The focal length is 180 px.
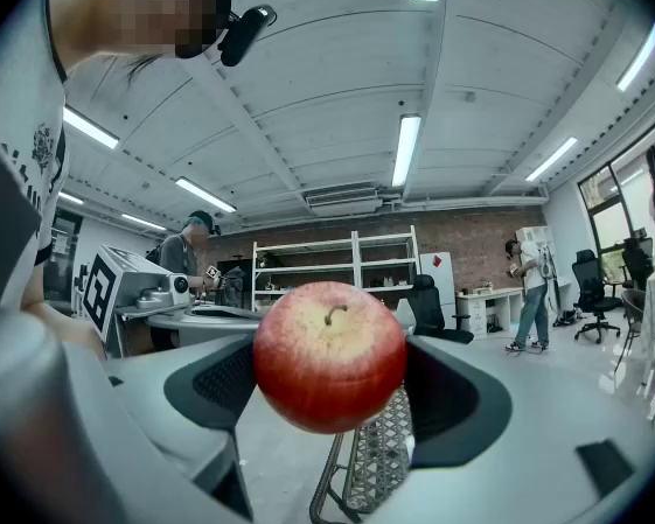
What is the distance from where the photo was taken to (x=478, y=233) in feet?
8.811

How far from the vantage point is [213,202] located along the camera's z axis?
2.328 m

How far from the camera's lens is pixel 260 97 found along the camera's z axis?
1171 millimetres

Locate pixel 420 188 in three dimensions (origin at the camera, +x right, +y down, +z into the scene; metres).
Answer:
(1.752, -1.365, 2.852)

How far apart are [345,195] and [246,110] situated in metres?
1.890

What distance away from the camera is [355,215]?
10.853 ft

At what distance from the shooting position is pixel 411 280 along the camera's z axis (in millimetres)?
2844

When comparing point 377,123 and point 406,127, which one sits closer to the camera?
point 406,127

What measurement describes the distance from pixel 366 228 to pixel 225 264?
3.071m

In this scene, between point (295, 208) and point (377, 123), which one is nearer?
point (377, 123)

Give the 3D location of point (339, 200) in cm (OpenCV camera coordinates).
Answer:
(19.0, -102.9, 278.7)

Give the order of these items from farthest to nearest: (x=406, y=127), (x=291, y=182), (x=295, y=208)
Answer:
1. (x=295, y=208)
2. (x=291, y=182)
3. (x=406, y=127)

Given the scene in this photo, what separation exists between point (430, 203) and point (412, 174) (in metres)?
0.820

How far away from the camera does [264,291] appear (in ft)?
9.923

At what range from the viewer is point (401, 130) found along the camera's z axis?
1295 millimetres

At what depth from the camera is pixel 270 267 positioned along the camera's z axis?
3133 mm

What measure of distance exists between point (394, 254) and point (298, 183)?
2099 millimetres
